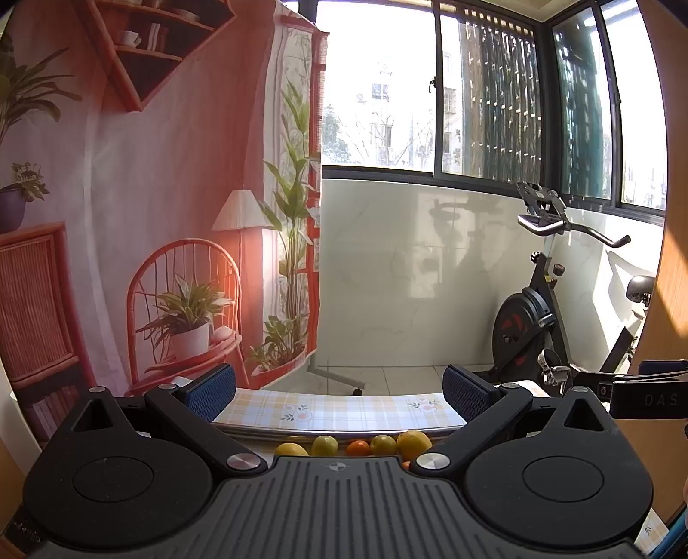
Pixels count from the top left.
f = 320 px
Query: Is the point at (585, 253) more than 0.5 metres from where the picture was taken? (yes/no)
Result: Yes
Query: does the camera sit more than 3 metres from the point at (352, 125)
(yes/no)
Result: No
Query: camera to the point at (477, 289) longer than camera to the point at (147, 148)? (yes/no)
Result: Yes
